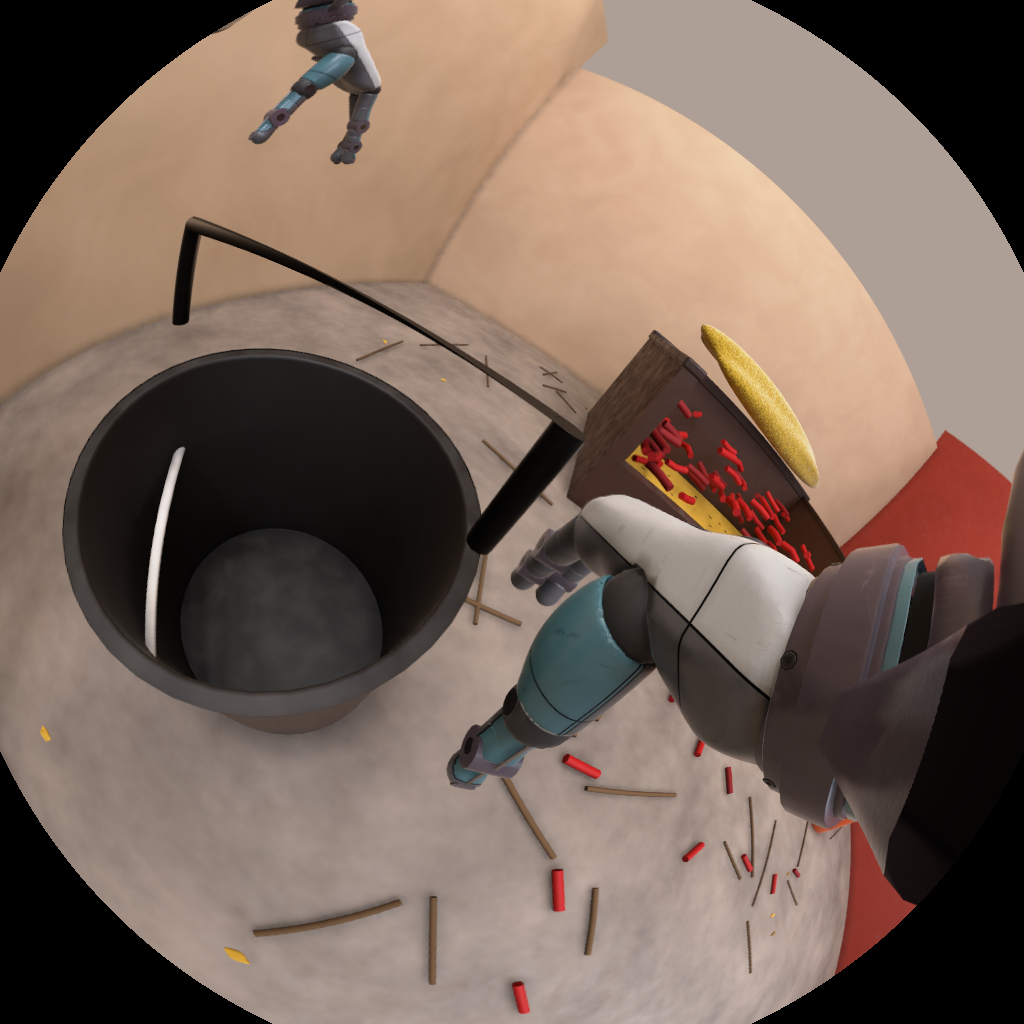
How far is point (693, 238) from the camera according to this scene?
127.5 cm

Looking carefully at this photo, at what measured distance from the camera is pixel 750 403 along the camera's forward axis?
1158 millimetres

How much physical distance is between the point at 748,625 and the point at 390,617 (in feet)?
1.410

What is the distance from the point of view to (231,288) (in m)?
0.684

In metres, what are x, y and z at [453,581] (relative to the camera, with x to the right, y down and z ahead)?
(-0.038, 0.045, 0.216)

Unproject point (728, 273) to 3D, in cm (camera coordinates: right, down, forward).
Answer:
(123.1, -135.6, 132.2)

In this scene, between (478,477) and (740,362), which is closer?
(478,477)

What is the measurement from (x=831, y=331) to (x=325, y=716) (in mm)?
2696

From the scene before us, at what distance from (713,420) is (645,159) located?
1.587m

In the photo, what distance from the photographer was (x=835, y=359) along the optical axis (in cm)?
130.7

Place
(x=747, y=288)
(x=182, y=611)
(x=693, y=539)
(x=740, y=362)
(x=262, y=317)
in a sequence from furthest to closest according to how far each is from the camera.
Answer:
1. (x=747, y=288)
2. (x=740, y=362)
3. (x=262, y=317)
4. (x=182, y=611)
5. (x=693, y=539)

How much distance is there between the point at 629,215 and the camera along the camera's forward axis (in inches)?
51.59

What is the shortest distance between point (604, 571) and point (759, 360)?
2243mm

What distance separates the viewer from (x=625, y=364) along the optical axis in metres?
1.839

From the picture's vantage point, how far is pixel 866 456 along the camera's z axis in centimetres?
150.9

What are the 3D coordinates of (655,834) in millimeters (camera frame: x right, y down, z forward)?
(272, 611, 396)

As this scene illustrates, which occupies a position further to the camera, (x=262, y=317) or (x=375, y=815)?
(x=262, y=317)

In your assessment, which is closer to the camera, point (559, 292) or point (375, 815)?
point (375, 815)

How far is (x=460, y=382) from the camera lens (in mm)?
1091

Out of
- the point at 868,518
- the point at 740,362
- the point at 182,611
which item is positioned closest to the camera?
the point at 182,611

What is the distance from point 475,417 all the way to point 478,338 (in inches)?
30.85

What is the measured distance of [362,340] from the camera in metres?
0.952

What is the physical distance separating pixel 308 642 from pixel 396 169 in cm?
169.6
